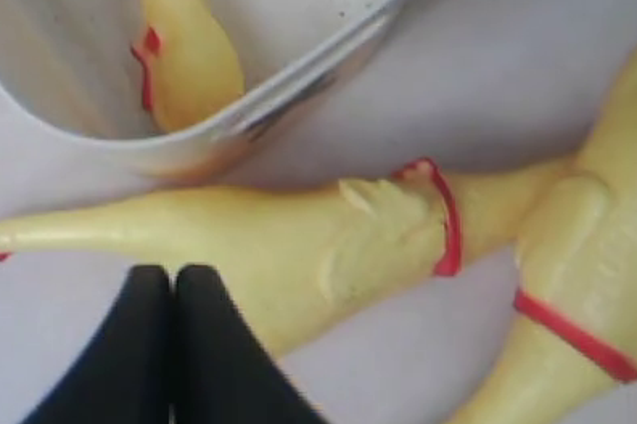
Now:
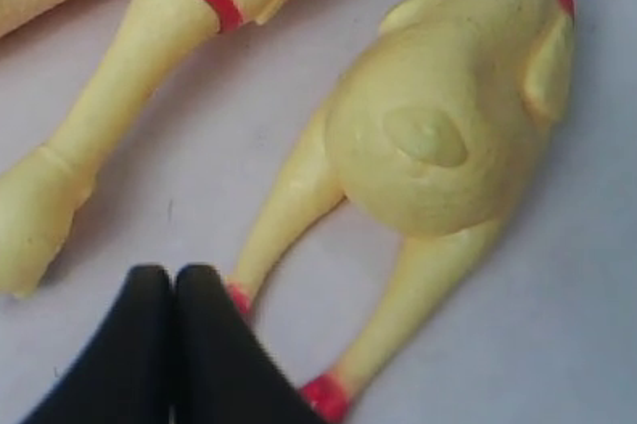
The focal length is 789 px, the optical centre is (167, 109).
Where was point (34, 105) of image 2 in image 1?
[353, 372]
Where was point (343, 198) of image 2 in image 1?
out of view
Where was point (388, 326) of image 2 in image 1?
out of view
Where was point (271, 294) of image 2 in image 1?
out of view
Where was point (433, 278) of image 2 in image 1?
out of view
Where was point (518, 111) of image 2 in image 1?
out of view
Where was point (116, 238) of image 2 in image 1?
out of view
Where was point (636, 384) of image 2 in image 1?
out of view
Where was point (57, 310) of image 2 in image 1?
out of view
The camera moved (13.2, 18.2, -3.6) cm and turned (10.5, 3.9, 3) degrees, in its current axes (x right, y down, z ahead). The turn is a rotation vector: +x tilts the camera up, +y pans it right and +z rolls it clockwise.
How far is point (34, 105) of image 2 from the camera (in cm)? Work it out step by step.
In image 1: (353, 372)
Lens distortion: small
With the camera's turn undone = (353, 372) rotated by (-10.5, -3.9, -3) degrees = (328, 530)
Shift in y = 530 - 105 = 425 px
Pixels from centre = 530 - 109 = 421 px
Depth = (focal length * move down - pixels from centre * move ahead) / shift = (789 * 18.2 - 421 * (-3.6)) / 425 = (14359.8 - (-1515.6)) / 425 = 15875.4 / 425 = 37.4 cm
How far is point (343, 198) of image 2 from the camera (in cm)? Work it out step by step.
In image 1: out of view, so can't triangulate
Depth: about 33.3 cm
